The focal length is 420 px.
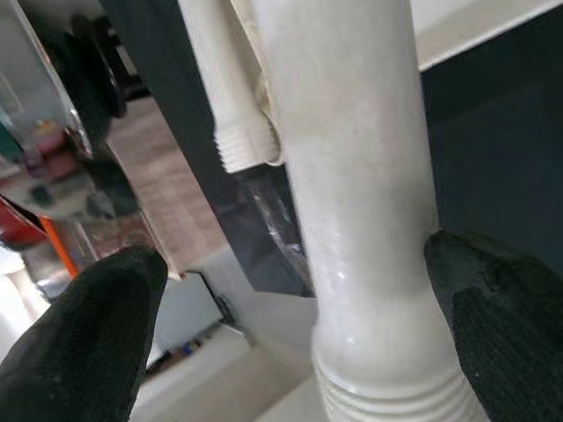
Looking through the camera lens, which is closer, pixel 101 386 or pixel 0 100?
pixel 101 386

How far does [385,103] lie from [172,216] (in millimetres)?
1294

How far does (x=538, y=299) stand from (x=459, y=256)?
1.8 cm

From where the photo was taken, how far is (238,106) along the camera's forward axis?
30.6 cm

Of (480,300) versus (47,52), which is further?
(47,52)

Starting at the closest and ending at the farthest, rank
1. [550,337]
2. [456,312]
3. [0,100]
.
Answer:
[550,337] → [456,312] → [0,100]

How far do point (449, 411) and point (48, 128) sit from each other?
1125 millimetres

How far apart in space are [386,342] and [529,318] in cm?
4.1

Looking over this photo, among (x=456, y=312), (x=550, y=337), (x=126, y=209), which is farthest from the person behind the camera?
(x=126, y=209)

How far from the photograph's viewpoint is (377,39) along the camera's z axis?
0.09 meters

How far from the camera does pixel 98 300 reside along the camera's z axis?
7.3 cm

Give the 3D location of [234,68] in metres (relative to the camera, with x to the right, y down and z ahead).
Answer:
(-0.034, -0.104, 0.306)

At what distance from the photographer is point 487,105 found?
20.6 centimetres

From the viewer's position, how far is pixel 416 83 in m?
0.10

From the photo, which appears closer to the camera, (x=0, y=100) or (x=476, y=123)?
(x=476, y=123)

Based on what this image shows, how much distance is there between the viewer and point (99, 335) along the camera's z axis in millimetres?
68

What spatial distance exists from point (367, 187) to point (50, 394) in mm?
71

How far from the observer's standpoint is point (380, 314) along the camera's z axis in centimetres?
10.2

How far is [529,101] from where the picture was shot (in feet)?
0.62

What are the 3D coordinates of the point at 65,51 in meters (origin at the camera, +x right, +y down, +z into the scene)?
(-0.496, -0.365, 0.948)

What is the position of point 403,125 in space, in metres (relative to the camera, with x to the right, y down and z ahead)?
(0.027, -0.019, 0.094)

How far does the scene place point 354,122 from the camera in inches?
3.61

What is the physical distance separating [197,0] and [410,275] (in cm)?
27.3
